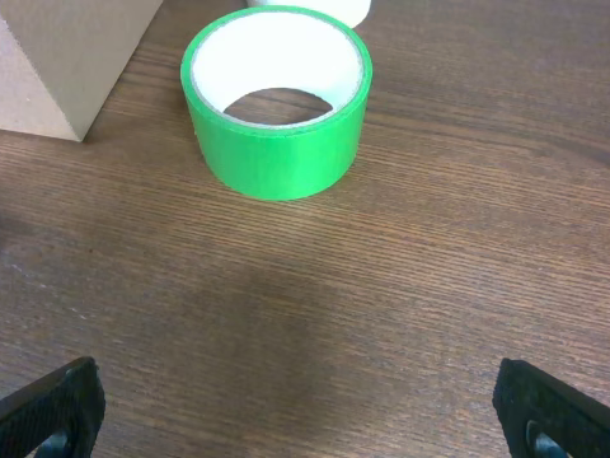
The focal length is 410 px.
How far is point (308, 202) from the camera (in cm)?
21.5
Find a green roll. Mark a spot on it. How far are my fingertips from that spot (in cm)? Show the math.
Where the fingertips would meet: pixel (301, 379), depth ≈ 9.5 cm
Green roll: pixel (273, 46), depth ≈ 22.4 cm
Forward = object depth - fingertip depth = 22.4 - 9.5 = 12.9 cm
Right of the fingertips ≈ -1.6 cm
Down from the fingertips ≈ -13.4 cm
Distance = √(forward² + right² + down²) = √(12.9² + (-1.6)² + (-13.4)²) = 18.7 cm
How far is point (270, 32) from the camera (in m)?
0.217
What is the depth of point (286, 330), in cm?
18.3
